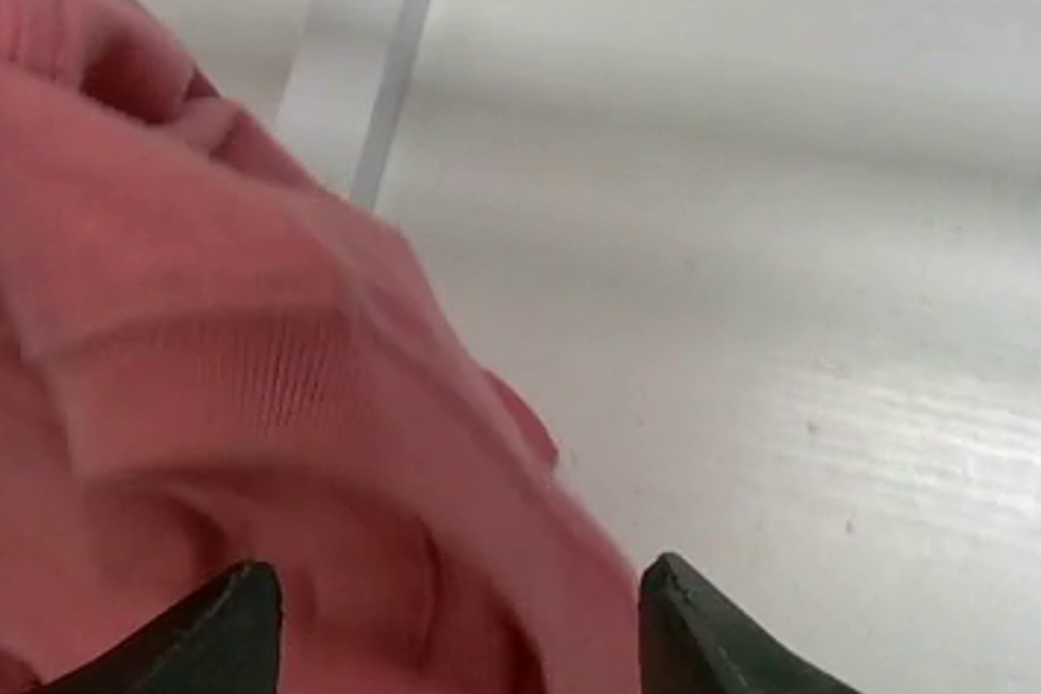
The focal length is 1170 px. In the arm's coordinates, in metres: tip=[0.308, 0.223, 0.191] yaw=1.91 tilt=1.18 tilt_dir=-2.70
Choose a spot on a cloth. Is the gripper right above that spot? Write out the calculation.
Cloth: pixel (133, 366)
Where the gripper would land: (637, 689)
Error right in the image ≈ -0.034 m
Error up in the image ≈ 0.025 m
Image right, in the arm's axes = (cos(yaw), sin(yaw)) = (cos(1.91), sin(1.91)) = (-0.333, 0.943)
Image up, in the arm's axes = (-sin(yaw), cos(yaw)) = (-0.943, -0.333)
Move = error right × image right + error up × image up = -0.034 × (-0.333, 0.943) + 0.025 × (-0.943, -0.333) = (-0.012, -0.040) m
Target = tip + move = (0.308, 0.223) + (-0.012, -0.040) = (0.296, 0.183) m
Distance to move = √((-0.012)² + (-0.040)²) = 0.042 m
Lined up (within 0.02 m)? 0.042 ≥ 0.02, so no
